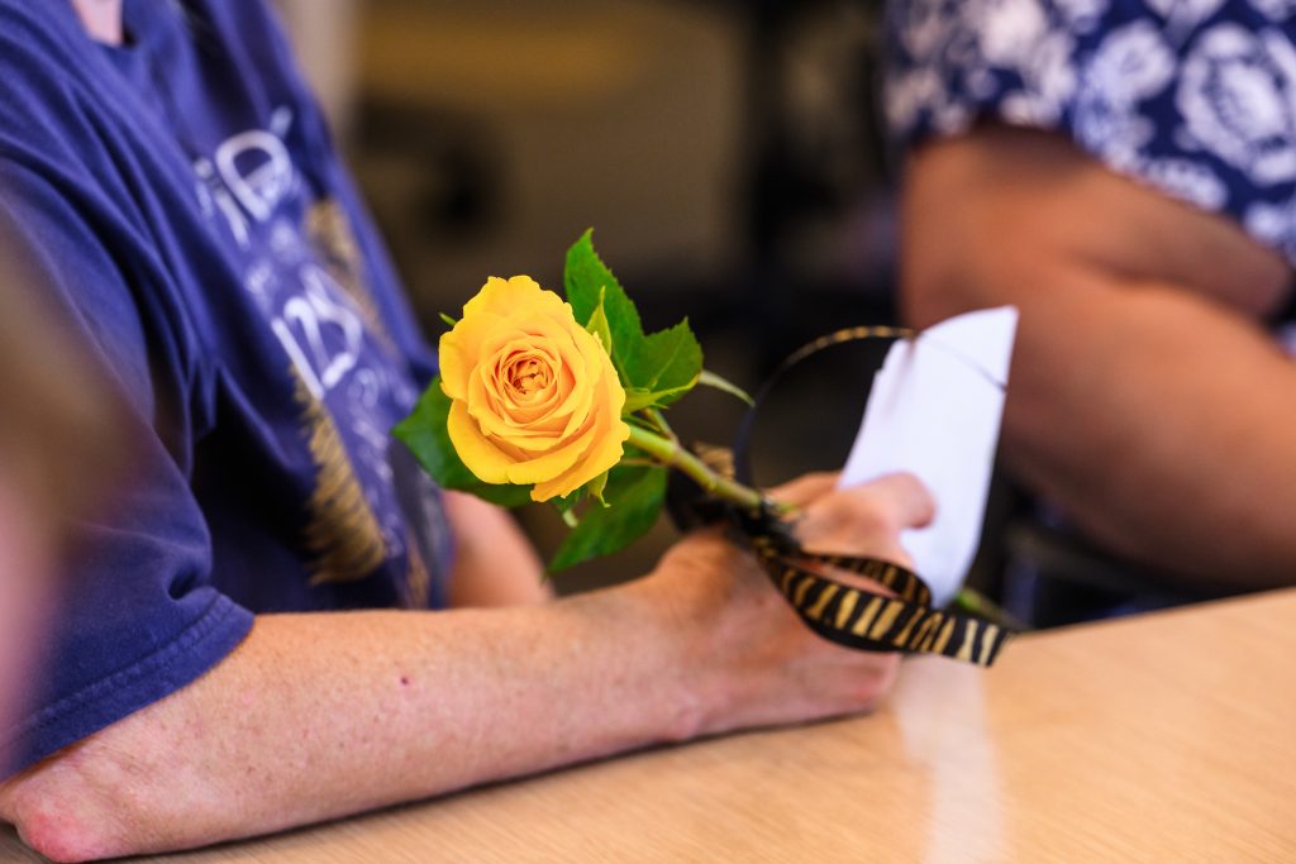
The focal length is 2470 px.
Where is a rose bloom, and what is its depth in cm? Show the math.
Pixel: (532, 390)
Edge pixels: (482, 286), (576, 488)
Apparent size = √((576 − 482)² + (488 − 286)²) = 223 px
Physical size ≈ 8.0 cm
Depth = focal length × physical size / apparent size = 2470 × 8.0 / 223 = 88.6 cm
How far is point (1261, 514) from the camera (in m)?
1.36
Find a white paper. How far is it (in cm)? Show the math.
Pixel: (940, 433)
Edge pixels: (933, 601), (952, 319)
Apparent size = √((952 − 933)² + (601 − 319)²) = 283 px
Physical size ≈ 12.4 cm
Depth = focal length × physical size / apparent size = 2470 × 12.4 / 283 = 108.2 cm
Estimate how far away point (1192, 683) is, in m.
1.10
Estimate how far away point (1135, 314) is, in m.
1.38
